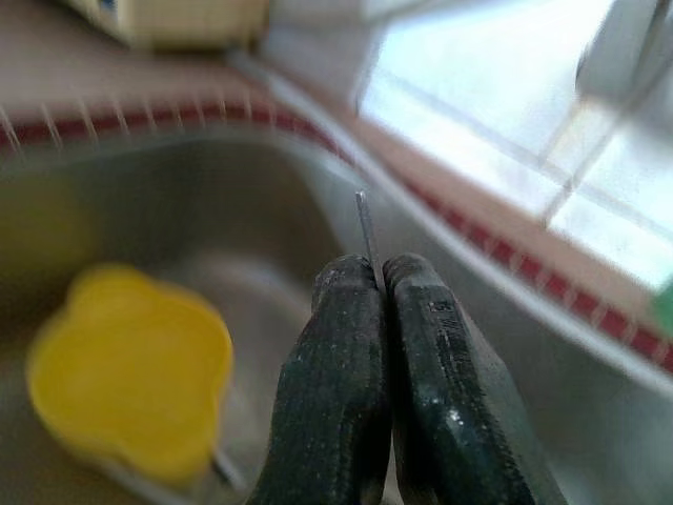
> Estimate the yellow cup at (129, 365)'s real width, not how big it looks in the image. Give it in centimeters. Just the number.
10.9
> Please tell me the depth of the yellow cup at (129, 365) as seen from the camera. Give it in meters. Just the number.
0.238
